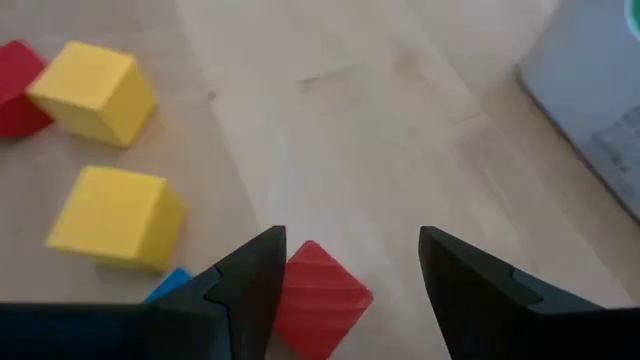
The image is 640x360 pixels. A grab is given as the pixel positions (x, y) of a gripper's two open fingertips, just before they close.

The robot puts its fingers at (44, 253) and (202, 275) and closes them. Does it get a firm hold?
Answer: Yes

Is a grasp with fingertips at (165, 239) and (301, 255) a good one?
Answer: No

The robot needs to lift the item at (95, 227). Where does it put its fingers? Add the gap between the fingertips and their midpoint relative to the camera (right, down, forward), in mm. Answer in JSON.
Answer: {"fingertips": [[79, 314], [209, 180]], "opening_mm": 67, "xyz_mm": [-68, 23, 128]}

